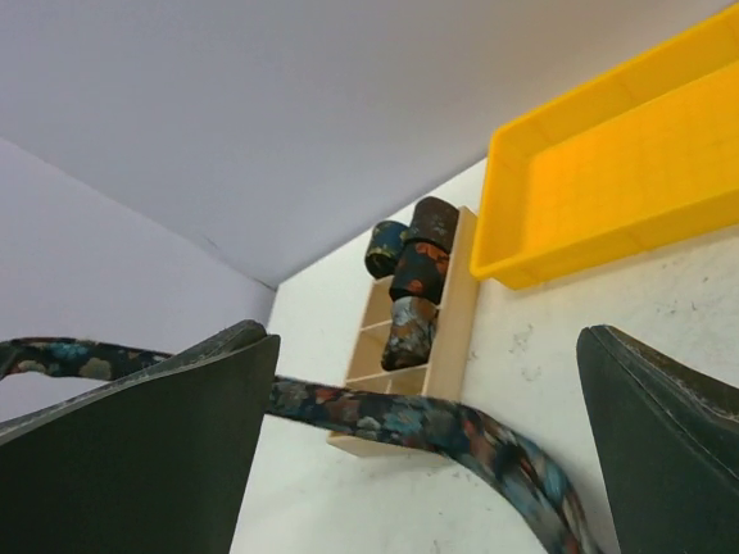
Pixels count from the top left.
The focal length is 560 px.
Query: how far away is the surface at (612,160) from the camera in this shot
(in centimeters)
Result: Depth: 63cm.
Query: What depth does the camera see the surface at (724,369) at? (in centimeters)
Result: 42cm from the camera.
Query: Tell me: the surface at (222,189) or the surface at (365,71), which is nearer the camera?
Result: The surface at (365,71) is in front.
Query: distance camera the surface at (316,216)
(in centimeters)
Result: Around 101cm.
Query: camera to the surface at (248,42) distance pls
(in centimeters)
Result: The camera is 75cm from the surface at (248,42).
